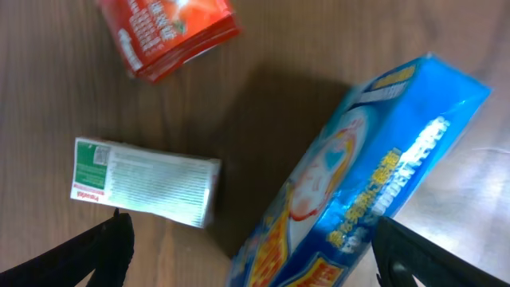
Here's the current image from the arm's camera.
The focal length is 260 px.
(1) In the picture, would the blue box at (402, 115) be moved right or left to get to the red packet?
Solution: Left
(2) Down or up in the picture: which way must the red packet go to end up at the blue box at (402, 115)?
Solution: Down
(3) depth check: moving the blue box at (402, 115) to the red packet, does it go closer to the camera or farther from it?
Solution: Farther
